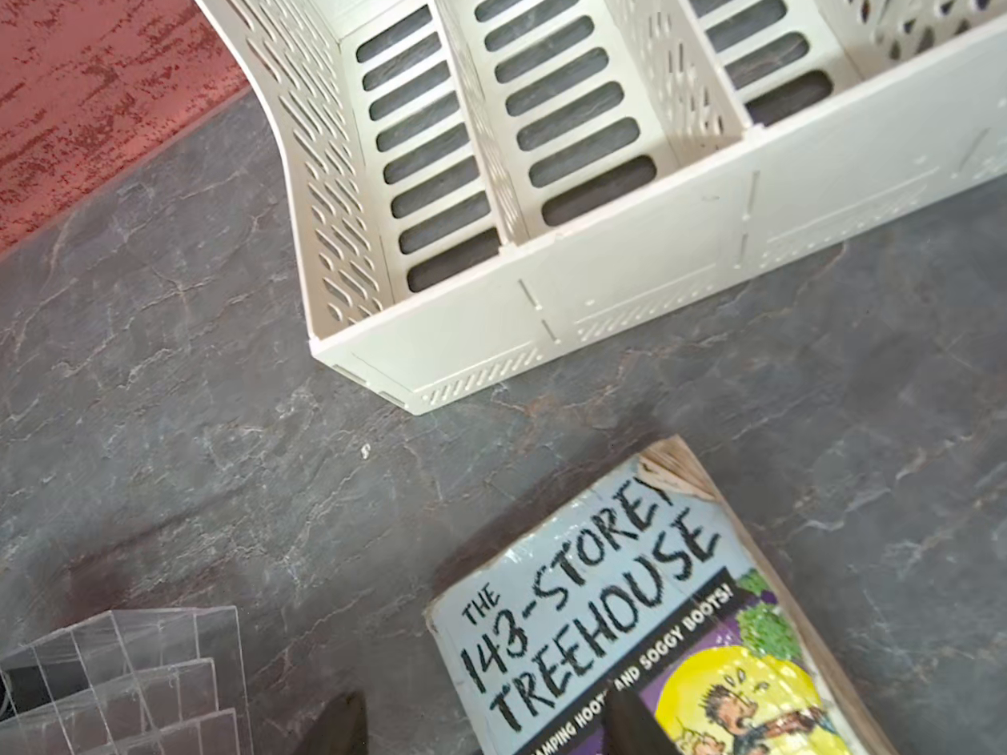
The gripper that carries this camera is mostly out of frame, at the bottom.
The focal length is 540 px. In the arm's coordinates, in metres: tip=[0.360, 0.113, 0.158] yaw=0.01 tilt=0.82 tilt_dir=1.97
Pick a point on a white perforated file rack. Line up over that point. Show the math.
White perforated file rack: at (573, 133)
Where the gripper would land: (596, 652)
Gap right in the picture ≈ -0.002 m
Gap up in the picture ≈ 0.233 m
Picture right, in the arm's axes = (cos(yaw), sin(yaw)) = (cos(0.01), sin(0.01)) = (1.000, 0.010)
Picture up, in the arm's axes = (-sin(yaw), cos(yaw)) = (-0.010, 1.000)
Move = gap right * picture right + gap up * picture up = -0.002 * (1.000, 0.010) + 0.233 * (-0.010, 1.000) = (-0.004, 0.233) m
Goal = tip + move = (0.360, 0.113) + (-0.004, 0.233) = (0.356, 0.346) m
Distance to move = sqrt((-0.004)^2 + 0.233^2) = 0.233 m
Lined up already (within 0.02 m)? 0.233 >= 0.02, so no
